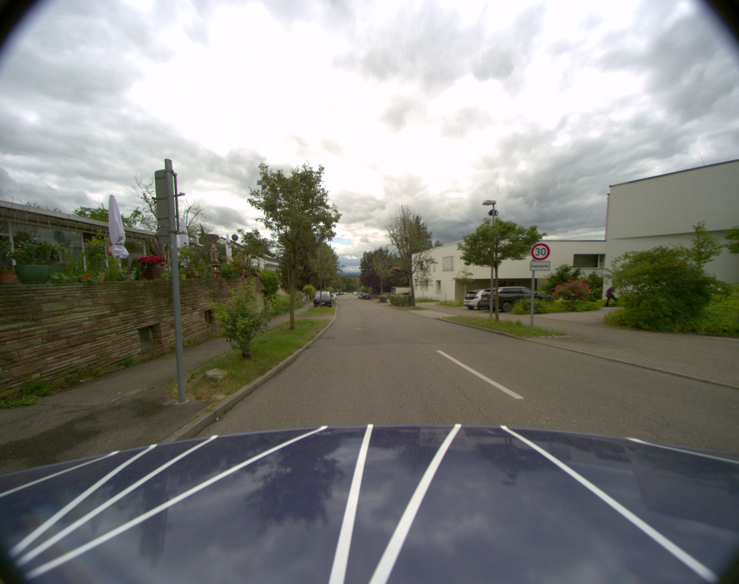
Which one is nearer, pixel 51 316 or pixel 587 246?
pixel 51 316

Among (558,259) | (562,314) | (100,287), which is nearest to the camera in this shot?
(100,287)

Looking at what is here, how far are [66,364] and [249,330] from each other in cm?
298

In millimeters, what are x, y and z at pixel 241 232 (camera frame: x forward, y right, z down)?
(9409, -4696, -2245)

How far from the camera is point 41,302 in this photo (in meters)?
4.20

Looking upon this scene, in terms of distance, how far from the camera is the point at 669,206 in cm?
1758

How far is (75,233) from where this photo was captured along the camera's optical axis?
10977mm

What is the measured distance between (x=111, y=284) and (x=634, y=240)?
1125 inches

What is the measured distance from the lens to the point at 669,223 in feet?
57.8

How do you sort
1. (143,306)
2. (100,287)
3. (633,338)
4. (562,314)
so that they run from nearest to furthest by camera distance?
(100,287) → (143,306) → (633,338) → (562,314)

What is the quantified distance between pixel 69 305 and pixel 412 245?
759 inches

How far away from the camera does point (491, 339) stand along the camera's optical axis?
29.6 ft

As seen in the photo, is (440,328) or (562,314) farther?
(562,314)

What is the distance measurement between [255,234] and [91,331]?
17.6ft

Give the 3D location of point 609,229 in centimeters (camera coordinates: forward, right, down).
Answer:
(2008, 1844, -506)

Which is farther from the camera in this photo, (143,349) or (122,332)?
(143,349)

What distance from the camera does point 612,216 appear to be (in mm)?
19852

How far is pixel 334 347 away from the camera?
26.2 feet

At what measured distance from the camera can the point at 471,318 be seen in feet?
45.9

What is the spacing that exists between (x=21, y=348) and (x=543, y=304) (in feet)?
62.7

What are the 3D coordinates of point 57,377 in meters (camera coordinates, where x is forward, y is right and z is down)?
(4.33, -5.23, 1.37)

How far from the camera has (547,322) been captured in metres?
12.5

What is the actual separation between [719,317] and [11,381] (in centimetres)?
1753
